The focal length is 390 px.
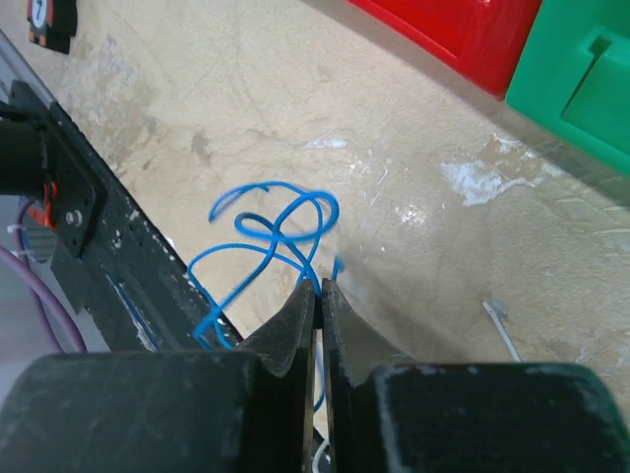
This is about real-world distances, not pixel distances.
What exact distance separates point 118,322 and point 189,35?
0.207 meters

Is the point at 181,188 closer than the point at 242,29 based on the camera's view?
No

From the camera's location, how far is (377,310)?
0.170 m

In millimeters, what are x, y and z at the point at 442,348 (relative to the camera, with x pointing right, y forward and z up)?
(48, 154, -42)

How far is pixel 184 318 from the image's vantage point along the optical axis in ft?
0.809

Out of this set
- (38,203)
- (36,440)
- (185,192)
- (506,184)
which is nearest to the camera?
(36,440)

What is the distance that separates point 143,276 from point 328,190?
0.541 feet

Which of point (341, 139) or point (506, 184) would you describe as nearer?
point (506, 184)

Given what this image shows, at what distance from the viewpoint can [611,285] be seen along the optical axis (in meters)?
0.121

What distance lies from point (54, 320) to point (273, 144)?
303mm

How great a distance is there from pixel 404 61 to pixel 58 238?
0.337m

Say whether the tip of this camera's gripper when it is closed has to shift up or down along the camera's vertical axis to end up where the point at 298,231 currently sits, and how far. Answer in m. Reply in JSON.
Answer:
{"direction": "up", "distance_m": 0.024}

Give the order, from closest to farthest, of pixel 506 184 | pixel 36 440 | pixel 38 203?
1. pixel 36 440
2. pixel 506 184
3. pixel 38 203

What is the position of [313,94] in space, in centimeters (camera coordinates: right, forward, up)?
(-0.4, 18.3, 7.0)

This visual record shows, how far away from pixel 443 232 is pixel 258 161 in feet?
0.347

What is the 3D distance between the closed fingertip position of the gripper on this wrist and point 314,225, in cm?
4.6

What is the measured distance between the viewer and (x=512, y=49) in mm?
95

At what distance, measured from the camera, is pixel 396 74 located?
6.22 inches

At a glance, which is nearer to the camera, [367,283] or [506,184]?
[506,184]

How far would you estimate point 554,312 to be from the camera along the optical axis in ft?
0.427

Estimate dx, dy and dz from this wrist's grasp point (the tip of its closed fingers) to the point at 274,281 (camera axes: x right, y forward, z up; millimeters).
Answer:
(-24, 55, -2)

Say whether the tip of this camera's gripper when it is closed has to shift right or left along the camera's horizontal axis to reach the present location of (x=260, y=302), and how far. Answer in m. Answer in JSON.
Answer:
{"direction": "left", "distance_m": 0.033}

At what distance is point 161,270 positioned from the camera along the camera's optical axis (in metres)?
0.260

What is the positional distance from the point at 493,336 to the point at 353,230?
0.071 meters

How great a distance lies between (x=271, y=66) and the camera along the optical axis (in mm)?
197

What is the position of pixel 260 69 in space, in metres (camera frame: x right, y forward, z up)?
(-0.033, 0.201, 0.090)

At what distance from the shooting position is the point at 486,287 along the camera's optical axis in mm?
142
